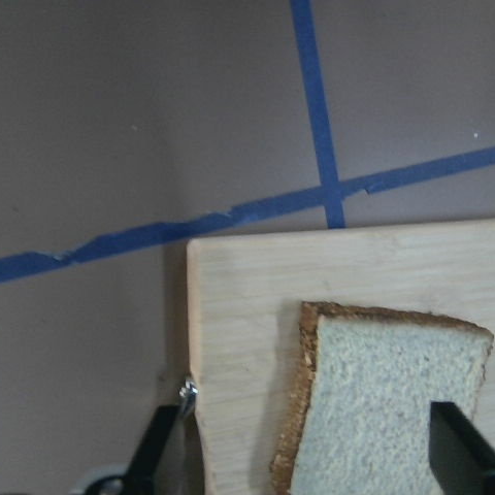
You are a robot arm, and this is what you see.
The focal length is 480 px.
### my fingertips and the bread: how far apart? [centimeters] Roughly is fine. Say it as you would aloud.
seven centimetres

